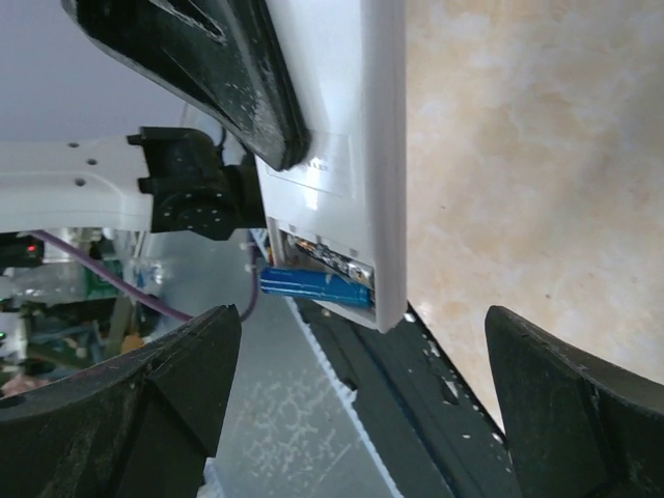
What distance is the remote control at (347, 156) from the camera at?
118 mm

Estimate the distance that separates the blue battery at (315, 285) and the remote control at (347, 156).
53 mm

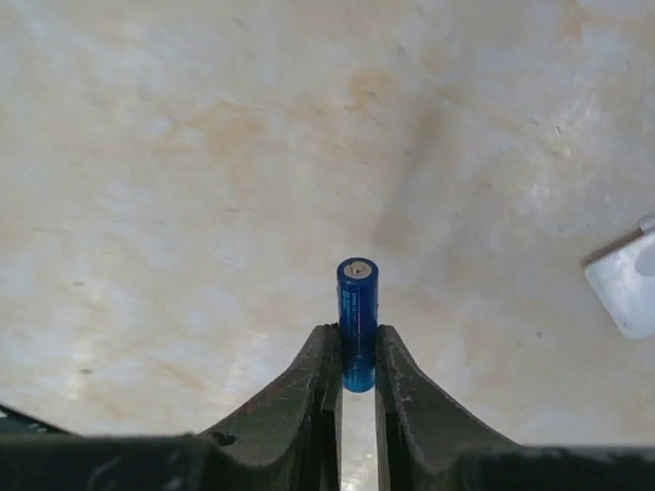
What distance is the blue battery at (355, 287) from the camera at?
124 mm

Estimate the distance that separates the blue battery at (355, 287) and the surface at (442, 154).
62 mm

